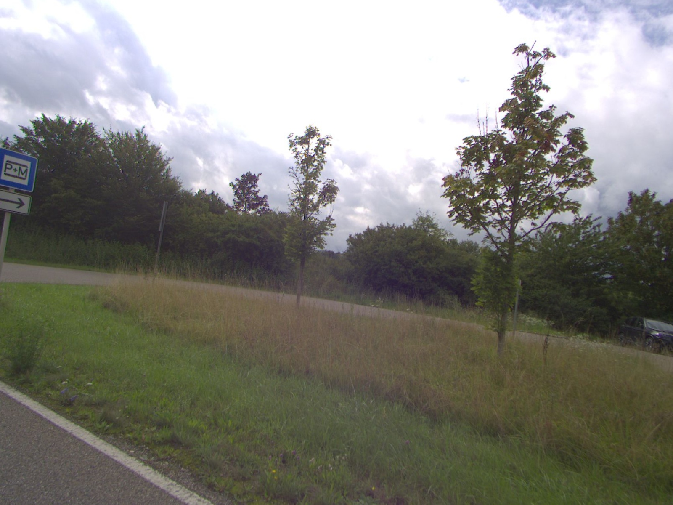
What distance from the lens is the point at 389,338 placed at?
28.5 ft

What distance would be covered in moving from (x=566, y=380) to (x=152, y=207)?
22.9 m

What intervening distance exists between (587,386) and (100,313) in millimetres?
8890

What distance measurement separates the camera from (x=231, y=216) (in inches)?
1089

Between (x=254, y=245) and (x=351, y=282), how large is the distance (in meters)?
7.04

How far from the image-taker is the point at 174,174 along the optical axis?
90.3 feet

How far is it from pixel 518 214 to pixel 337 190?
249 inches

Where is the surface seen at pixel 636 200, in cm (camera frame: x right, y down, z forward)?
(2096, -351, 2986)

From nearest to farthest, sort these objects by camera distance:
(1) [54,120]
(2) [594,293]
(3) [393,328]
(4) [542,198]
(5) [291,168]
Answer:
(4) [542,198]
(3) [393,328]
(5) [291,168]
(1) [54,120]
(2) [594,293]

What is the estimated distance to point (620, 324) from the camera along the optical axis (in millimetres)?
25488

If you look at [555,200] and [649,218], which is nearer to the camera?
[555,200]

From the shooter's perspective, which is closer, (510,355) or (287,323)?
(510,355)

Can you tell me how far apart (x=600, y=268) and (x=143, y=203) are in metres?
29.0

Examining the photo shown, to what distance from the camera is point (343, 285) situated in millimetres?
26666

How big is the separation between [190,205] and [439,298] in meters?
17.3

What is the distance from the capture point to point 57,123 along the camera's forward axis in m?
24.8

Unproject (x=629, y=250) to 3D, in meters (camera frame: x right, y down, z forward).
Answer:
(20.92, -0.12, 30.37)

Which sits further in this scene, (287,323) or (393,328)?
(393,328)

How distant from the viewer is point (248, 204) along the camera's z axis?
34.0 meters

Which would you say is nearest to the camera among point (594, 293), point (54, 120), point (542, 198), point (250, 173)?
point (542, 198)

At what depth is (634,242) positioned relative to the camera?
28239mm

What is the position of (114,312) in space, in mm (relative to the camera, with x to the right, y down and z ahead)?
(-4584, 1198, 8376)

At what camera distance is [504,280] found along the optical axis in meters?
8.07
